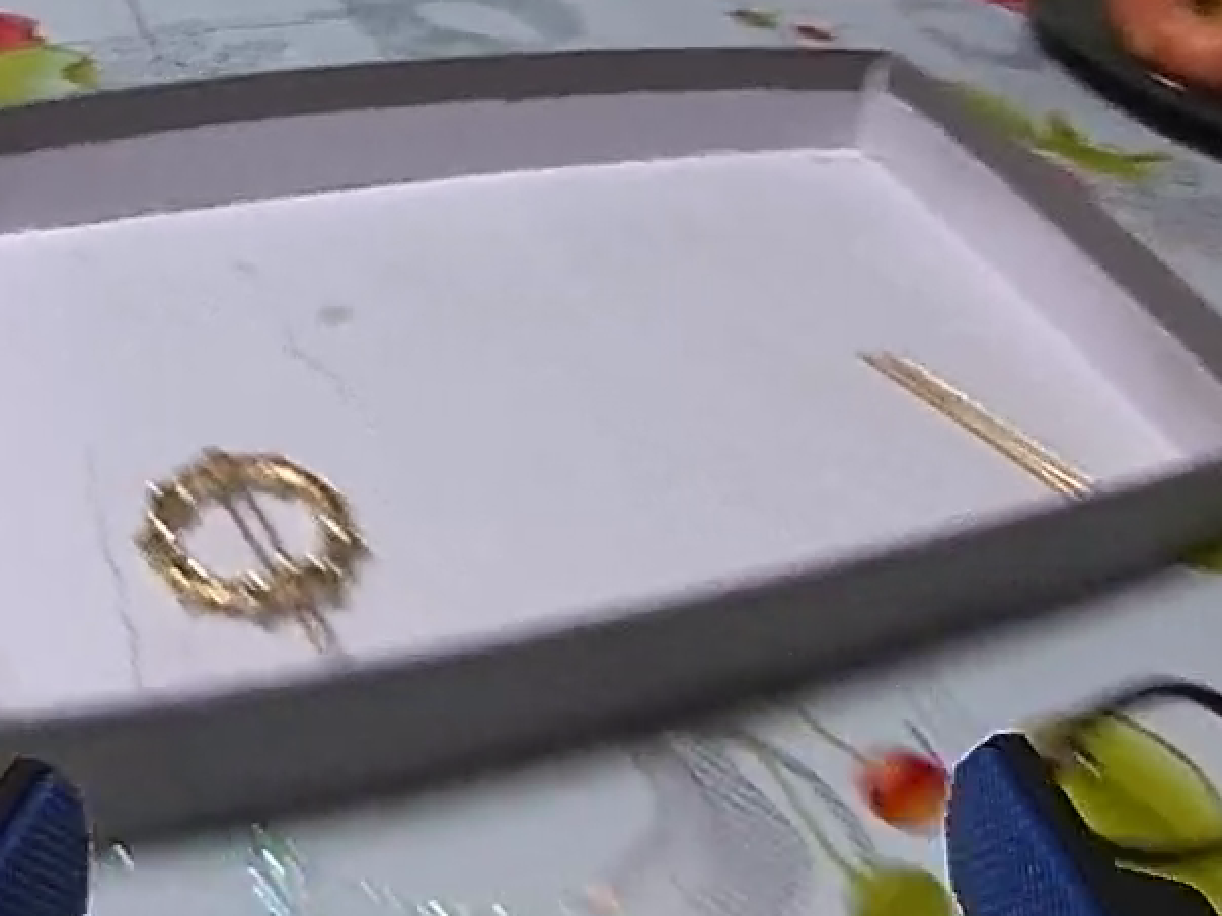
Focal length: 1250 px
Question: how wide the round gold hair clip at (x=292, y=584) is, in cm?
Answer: Close to 4.3 cm.

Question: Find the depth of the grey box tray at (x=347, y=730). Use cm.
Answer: 17.8 cm or so.

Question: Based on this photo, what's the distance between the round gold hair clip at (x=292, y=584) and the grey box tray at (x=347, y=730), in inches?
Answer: Around 2.0 in.

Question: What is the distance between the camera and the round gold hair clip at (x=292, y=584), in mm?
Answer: About 224 mm from the camera.

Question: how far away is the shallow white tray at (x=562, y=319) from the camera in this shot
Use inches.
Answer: Looks like 11.9 in.

